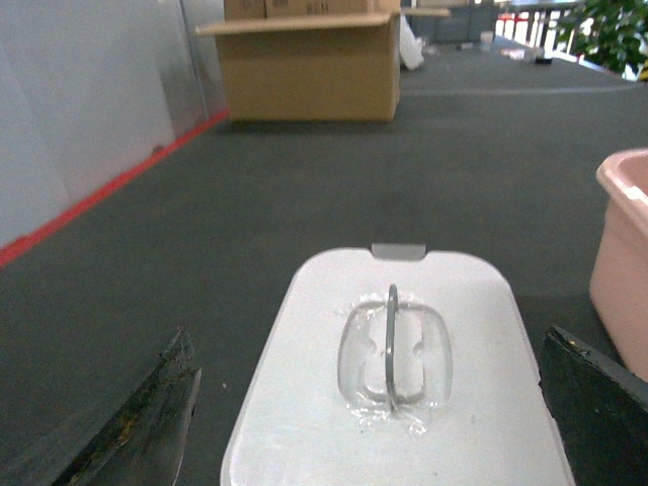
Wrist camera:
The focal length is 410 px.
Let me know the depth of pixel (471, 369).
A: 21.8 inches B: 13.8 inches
B
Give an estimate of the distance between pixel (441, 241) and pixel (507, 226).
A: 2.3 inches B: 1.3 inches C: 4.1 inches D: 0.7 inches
C
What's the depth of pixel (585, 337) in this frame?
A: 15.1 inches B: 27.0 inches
A
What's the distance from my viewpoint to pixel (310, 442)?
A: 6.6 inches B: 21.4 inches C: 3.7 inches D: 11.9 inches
D
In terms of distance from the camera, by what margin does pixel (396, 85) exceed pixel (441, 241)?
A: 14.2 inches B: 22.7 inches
B
